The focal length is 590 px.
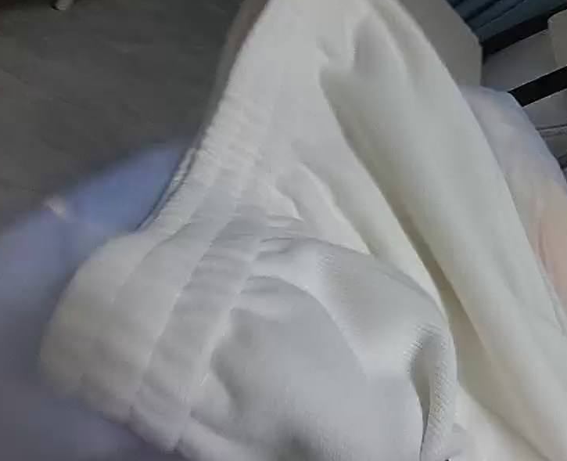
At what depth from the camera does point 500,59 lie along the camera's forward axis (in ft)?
5.083

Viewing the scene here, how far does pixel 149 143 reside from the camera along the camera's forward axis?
1236mm

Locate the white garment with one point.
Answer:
(324, 253)

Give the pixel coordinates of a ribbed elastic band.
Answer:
(184, 286)

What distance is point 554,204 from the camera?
58.0cm

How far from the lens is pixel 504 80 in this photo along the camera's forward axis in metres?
1.632

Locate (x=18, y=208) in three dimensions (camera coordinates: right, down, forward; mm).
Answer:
(-481, -55, 983)

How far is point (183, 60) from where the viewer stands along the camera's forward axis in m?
1.410

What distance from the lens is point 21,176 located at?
3.329 feet

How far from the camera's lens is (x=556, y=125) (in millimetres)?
1574

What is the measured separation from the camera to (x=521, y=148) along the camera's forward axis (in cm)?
58.6
